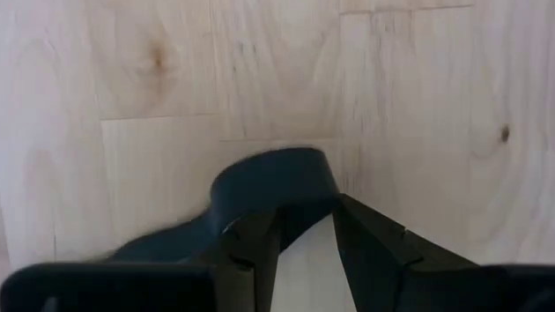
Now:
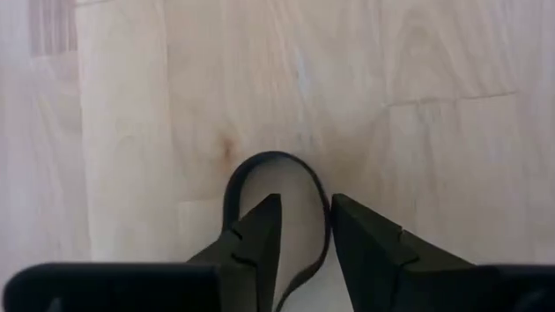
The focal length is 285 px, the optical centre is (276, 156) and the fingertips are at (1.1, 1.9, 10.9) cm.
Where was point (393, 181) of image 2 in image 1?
[340, 96]
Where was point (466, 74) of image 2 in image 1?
out of view
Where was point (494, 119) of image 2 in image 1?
[448, 34]
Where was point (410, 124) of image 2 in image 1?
[361, 36]
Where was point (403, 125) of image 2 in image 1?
[355, 37]
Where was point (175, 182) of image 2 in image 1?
[98, 97]
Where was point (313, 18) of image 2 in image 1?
out of view
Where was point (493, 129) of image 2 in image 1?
[446, 45]
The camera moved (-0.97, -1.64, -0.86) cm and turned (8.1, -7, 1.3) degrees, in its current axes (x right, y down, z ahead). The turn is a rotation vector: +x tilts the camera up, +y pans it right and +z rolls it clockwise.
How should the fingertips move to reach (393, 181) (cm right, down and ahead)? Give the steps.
In image 1: (340, 96)
Lens distortion: small
Corrected for the turn = (340, 96) rotated by (-8.1, 7, -1.3) degrees = (375, 134)
Shift in y = 134 − 181 = -47 px
Pixels from centre = 134 − 156 = -22 px
Depth = (focal length × move down − pixels from centre × move ahead) ÷ shift = (285 × (-1.64) − (-22) × (-0.86)) ÷ (-47) = (-467.4 − 18.92) ÷ (-47) = -486.32 ÷ (-47) = 10.3 cm
Right of the camera = (x − centre x) × depth ÷ focal length = (393 − 276) × 10.3 ÷ 285 = 4.2 cm
Down from the camera = (y − centre y) × depth ÷ focal length = (181 − 156) × 10.3 ÷ 285 = 0.9 cm
From the fingertips = (right, down, depth) − fingertips = (4.2, 0.9, 10.3) − (1.1, 1.9, 10.9) = (3.1, -1.0, -0.6) cm
Would closing now pinch that exact spot? maybe
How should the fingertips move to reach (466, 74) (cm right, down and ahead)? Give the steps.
In image 1: out of view, so can't triangulate
Estimated depth ≈ 10.5 cm
Right of the camera = (x − centre x) × depth ÷ focal length = (466 − 276) × 10.5 ÷ 285 = 7.0 cm
Down from the camera = (y − centre y) × depth ÷ focal length = (74 − 156) × 10.5 ÷ 285 = -3.0 cm
From the fingertips = (right, down, depth) − fingertips = (7.0, -3.0, 10.5) − (1.1, 1.9, 10.9) = (5.9, -4.9, -0.4) cm
Would closing now pinch that exact spot? no
